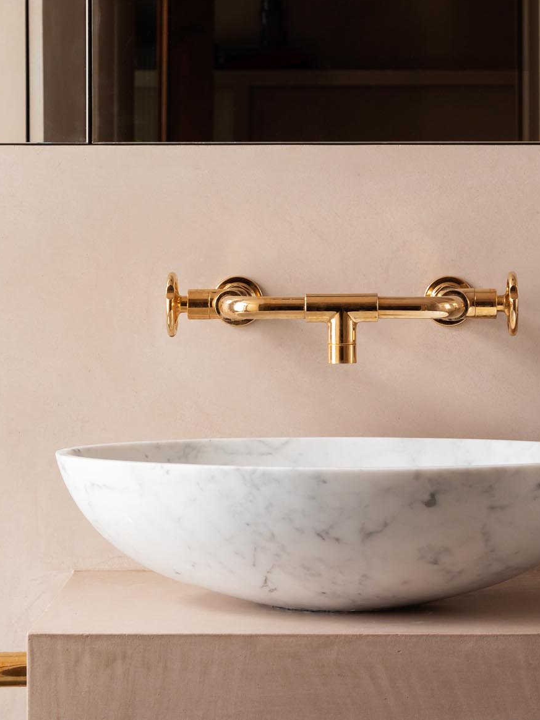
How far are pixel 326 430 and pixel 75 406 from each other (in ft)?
0.84

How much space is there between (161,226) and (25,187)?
15cm

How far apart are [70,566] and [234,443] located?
222mm

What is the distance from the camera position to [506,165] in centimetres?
125

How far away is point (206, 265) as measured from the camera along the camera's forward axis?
1.27 metres

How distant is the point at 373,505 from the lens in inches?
35.6

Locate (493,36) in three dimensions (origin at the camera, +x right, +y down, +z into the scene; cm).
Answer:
(23, -33, 126)

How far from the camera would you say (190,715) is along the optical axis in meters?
0.98

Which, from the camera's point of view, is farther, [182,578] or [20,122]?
[20,122]

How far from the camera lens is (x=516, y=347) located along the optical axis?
1249 millimetres

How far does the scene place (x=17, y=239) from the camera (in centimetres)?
128

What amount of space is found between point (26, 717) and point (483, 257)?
0.64 metres

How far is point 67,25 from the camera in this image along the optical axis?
1.29m

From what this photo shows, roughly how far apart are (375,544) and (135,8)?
2.15ft

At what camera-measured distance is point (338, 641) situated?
969 millimetres

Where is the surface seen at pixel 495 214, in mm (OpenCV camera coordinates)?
(229, -148, 1247)

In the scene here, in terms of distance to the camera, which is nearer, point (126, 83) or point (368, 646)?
point (368, 646)

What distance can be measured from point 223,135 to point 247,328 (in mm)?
202

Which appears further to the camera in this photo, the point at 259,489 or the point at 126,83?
the point at 126,83

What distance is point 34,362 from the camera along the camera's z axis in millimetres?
1277

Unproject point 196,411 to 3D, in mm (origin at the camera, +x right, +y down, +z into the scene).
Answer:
(-74, 52, 1268)
